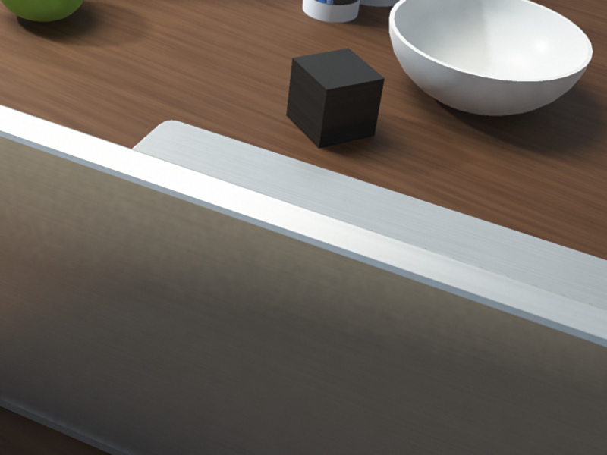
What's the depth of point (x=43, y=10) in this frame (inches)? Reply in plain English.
Somewhere near 27 in.
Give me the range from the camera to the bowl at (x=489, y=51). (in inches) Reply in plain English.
Depth: 29 in.
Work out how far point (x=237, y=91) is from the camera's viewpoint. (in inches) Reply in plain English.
26 in.
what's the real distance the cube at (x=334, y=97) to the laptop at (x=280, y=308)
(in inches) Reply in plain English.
About 15 in.
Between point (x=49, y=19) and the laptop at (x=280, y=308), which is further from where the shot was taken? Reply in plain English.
Farther: point (x=49, y=19)
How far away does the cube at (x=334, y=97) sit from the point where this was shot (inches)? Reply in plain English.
It's about 23 in away.
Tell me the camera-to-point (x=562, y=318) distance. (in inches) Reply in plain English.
7 in from the camera.
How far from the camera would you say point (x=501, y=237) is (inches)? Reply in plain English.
21 in from the camera.
